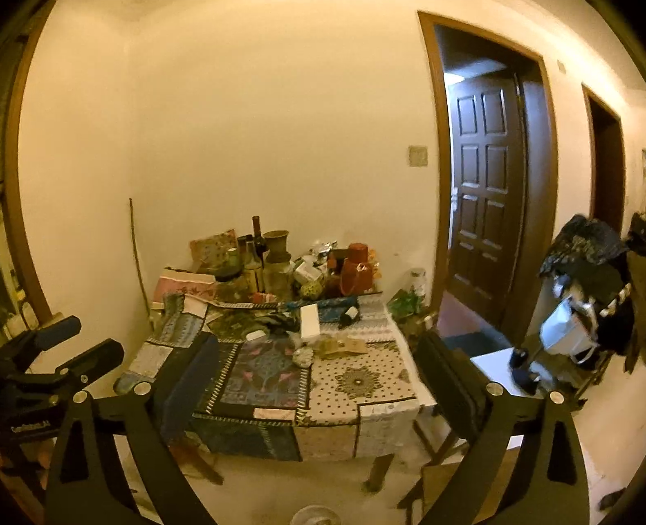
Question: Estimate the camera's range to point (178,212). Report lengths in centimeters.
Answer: 105.5 cm.

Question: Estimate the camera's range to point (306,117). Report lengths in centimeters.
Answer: 92.0 cm.

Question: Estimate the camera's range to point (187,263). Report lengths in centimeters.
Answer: 114.7 cm.

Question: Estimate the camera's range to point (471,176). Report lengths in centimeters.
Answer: 170.5 cm.

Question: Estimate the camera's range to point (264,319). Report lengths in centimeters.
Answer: 67.9 cm.

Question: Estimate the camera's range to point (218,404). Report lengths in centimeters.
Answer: 45.7 cm.

